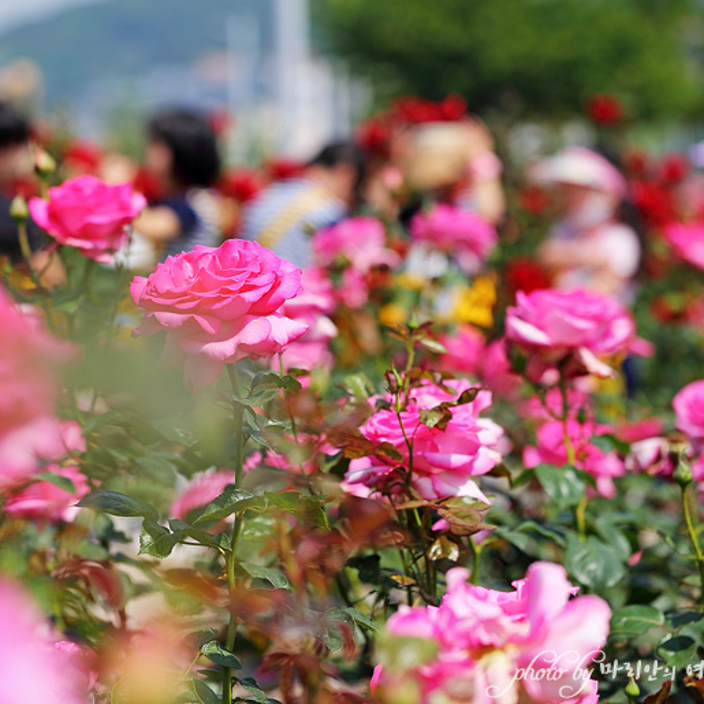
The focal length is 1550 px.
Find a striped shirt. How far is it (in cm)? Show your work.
Location: (290, 218)
Edge pixels: (238, 235), (342, 201)
Apparent size = sqrt((342 - 238)^2 + (235 - 201)^2) = 109 px
Physical size: about 24.4 cm
Depth = focal length * physical size / apparent size = 1550 * 24.4 / 109 = 347.0 cm
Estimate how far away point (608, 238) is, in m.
3.748
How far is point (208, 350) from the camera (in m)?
1.869
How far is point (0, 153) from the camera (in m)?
3.574
